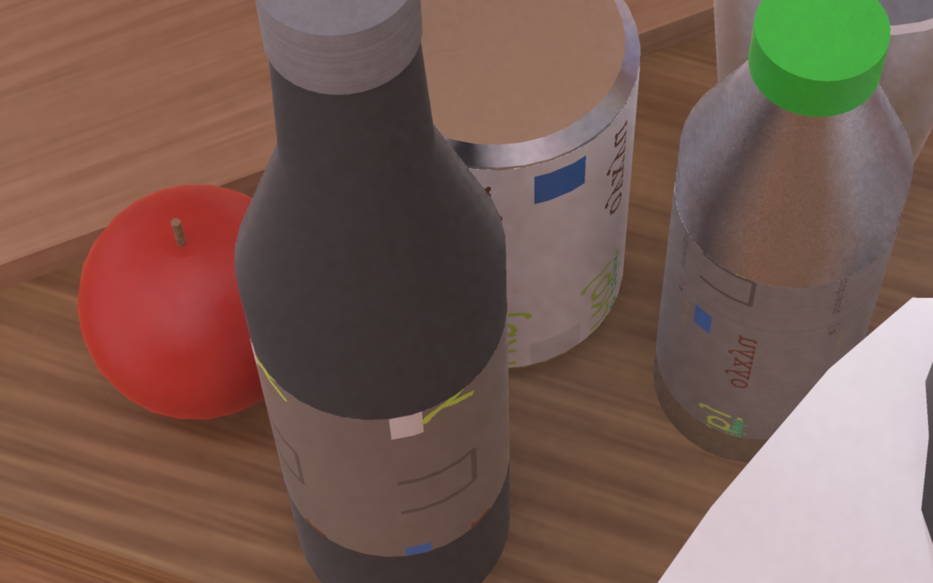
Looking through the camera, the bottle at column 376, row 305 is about 40cm away.
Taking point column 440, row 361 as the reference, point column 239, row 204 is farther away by 12cm.
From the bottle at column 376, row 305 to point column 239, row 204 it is 14cm.
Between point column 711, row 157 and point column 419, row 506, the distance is 11cm.
